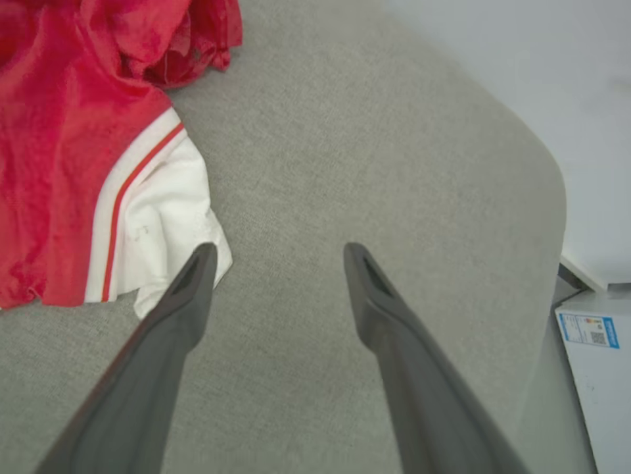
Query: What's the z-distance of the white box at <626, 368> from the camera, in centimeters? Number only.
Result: 83
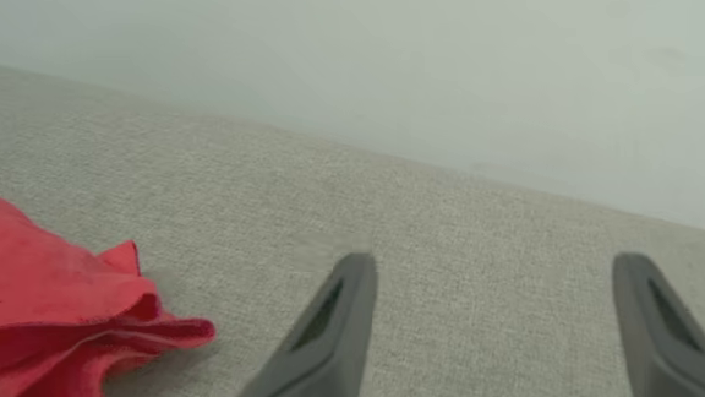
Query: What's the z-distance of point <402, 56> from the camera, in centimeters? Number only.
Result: 59
